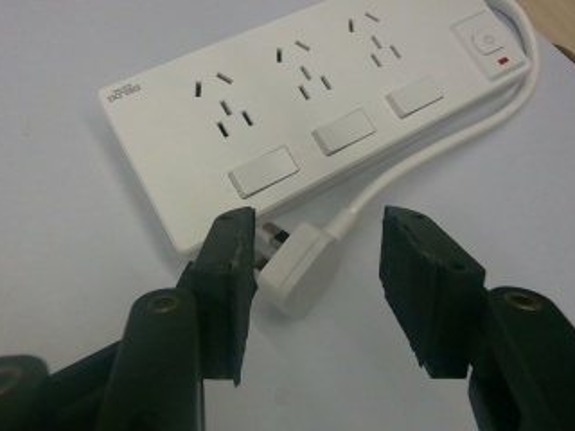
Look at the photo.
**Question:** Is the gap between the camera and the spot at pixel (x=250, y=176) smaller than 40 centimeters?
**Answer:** yes

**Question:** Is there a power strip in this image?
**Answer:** yes

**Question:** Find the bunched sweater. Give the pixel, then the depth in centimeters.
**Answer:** bunched sweater not visible

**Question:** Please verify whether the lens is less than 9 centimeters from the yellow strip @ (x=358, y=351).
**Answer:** no yellow strip in this image

